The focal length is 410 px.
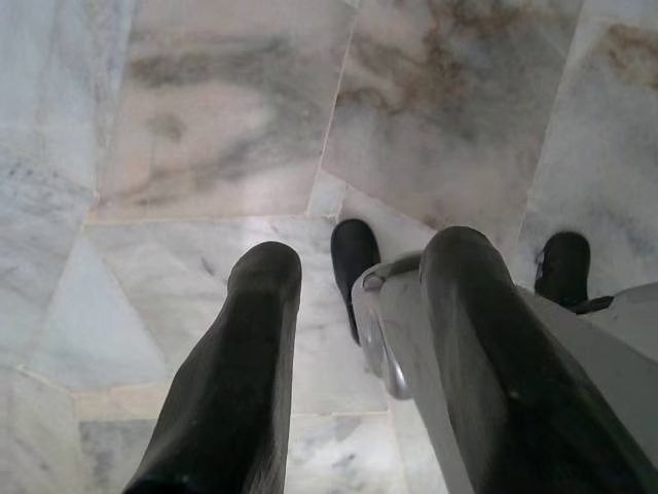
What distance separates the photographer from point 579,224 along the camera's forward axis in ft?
2.005

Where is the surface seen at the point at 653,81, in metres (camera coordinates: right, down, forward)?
(0.468, -0.243, 0.586)

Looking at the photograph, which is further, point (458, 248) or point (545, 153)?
point (545, 153)

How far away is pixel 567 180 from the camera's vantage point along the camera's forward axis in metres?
0.604

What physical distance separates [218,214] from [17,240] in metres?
0.320

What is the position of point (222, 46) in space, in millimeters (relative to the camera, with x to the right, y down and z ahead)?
(-155, -296, 594)

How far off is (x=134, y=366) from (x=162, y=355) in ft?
0.171

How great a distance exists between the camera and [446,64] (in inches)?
23.24

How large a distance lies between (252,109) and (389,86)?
202mm

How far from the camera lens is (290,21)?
1.931ft

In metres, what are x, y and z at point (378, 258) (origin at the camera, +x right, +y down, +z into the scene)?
(0.073, 0.012, 0.601)

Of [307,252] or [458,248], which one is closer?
[458,248]

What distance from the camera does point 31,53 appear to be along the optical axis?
1.972 feet

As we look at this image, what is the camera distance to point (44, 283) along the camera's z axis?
2.103 ft

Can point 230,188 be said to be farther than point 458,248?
Yes

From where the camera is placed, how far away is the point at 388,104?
598 mm

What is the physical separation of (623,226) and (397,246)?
34.0 centimetres

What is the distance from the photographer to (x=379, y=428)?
65.5 centimetres

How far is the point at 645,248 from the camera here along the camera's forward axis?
0.613 metres

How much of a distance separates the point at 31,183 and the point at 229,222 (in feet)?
1.023

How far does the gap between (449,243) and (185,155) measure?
1.930 ft
